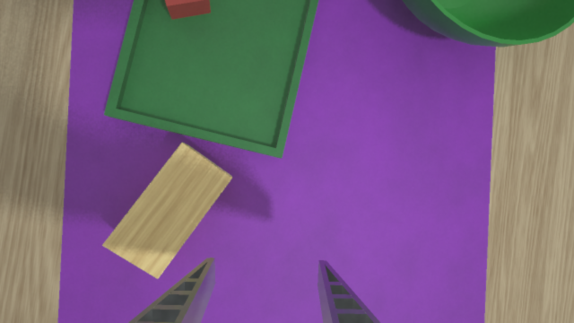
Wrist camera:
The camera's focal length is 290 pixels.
<question>I'm wondering how far the tray near (214, 71) is from the block near (168, 211). (in centimeters) Tell me briefly.</question>
<answer>I get 10.8 cm.</answer>
<question>40 cm — is the tray near (214, 71) closer than that to the camera?</question>
<answer>yes</answer>
<question>How much farther off is the surface at (175, 145) than the block near (168, 211) in centimeters? Tell me briefly.</question>
<answer>Roughly 2.9 cm farther from the camera.</answer>
<question>Please determine how far apart the surface at (532, 250) and the surface at (65, 161) are. (in centimeters) Tell me briefly.</question>
<answer>That's roughly 41.5 cm.</answer>
<question>What's the camera's distance to the surface at (532, 250) in centimeters? Tell me briefly.</question>
<answer>Estimated at 28.7 cm.</answer>
